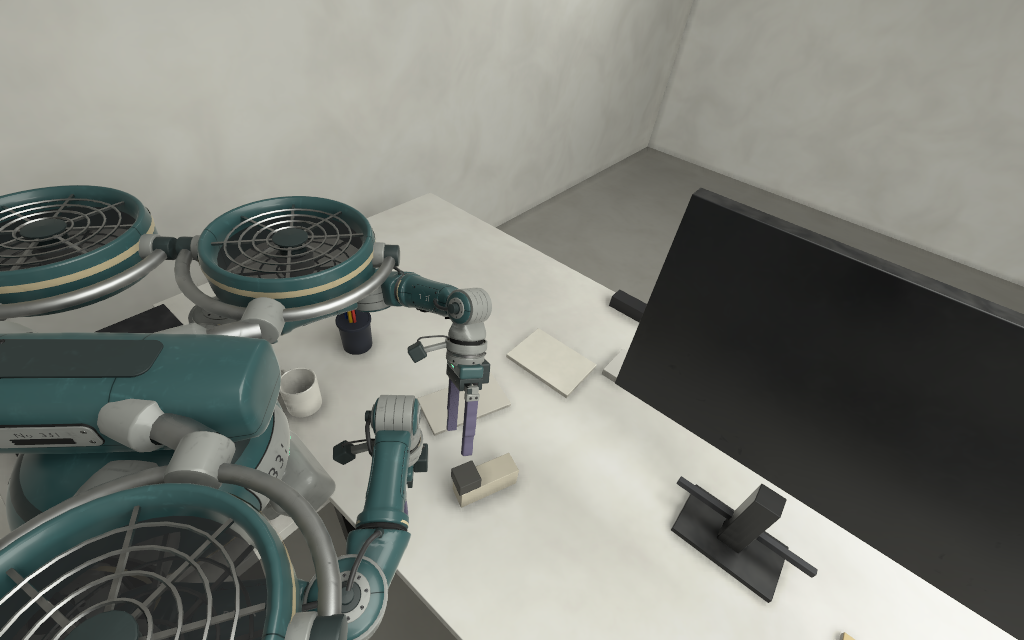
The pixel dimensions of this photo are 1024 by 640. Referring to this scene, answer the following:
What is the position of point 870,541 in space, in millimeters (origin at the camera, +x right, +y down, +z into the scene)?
(598, 369, 750)

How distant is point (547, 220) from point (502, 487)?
274.3cm

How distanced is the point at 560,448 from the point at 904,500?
2.151ft

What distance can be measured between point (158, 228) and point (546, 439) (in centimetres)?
156.9

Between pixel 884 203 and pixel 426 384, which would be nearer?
pixel 426 384

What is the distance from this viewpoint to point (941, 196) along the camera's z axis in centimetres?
359.4

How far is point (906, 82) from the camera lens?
341.3 centimetres

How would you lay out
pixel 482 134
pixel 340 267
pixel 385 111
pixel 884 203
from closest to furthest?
pixel 340 267
pixel 385 111
pixel 482 134
pixel 884 203

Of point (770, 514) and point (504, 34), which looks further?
point (504, 34)

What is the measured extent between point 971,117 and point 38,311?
5015mm

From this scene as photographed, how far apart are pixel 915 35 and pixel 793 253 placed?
417.9 centimetres

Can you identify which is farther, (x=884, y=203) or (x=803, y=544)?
(x=884, y=203)

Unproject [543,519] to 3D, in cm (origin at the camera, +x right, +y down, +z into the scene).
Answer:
(7.0, 44.2, 99.6)

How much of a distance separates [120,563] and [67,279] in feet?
1.391

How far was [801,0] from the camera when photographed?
356.6 centimetres

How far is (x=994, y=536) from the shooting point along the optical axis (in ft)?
2.046

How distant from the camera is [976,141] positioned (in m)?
3.329

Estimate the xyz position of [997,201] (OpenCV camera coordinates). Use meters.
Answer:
(3.680, -0.898, 3.409)

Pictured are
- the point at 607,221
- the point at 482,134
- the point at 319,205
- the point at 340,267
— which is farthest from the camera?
the point at 607,221

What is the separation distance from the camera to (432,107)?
91.10 inches

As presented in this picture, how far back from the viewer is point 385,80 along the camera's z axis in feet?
6.652

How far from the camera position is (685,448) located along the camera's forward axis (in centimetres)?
117.3

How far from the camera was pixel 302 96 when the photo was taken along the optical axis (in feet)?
5.833
